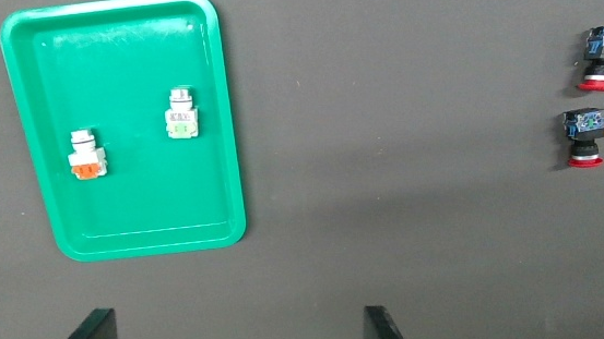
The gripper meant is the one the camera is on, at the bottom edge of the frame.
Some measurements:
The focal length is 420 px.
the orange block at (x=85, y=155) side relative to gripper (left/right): left
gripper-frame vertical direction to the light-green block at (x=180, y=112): up
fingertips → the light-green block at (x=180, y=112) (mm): 403
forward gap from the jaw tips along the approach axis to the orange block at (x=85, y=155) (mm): 384
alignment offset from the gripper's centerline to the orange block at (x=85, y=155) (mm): left 226 and up 55
